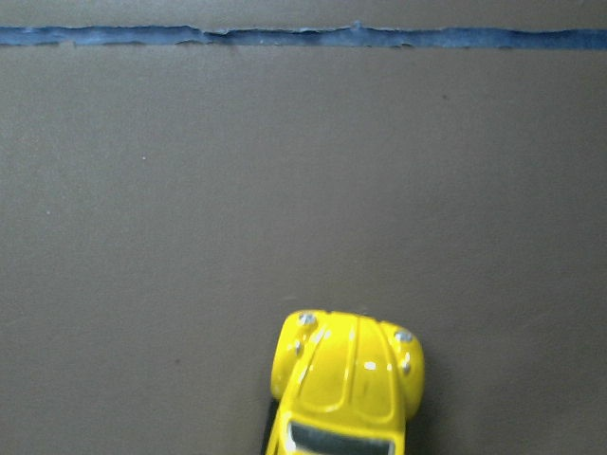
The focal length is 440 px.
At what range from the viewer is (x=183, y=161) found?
0.176m

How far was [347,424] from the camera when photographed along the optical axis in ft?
0.404

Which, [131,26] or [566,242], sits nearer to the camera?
[566,242]

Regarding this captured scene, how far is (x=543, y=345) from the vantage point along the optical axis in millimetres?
158

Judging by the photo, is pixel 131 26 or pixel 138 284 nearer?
pixel 138 284

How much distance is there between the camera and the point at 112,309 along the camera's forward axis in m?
0.165

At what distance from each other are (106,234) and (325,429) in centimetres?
11.0

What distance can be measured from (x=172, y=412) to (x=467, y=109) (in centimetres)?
16.1

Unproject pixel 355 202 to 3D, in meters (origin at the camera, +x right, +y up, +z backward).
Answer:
(0.020, 0.011, -0.171)

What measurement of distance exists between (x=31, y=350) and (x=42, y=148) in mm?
80

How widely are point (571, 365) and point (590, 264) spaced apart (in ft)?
0.123

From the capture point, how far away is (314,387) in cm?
12.7

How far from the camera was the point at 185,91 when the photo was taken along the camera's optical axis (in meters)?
0.183

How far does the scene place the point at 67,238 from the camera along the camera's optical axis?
0.171 meters

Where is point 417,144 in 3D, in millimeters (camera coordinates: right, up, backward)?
(45, 34, -175)

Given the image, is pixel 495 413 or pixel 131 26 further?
pixel 131 26

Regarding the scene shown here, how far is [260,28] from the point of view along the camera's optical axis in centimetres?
18.8

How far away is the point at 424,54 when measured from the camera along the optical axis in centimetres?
18.3

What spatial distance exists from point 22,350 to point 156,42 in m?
0.134

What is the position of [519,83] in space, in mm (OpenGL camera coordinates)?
(88, 59, -179)
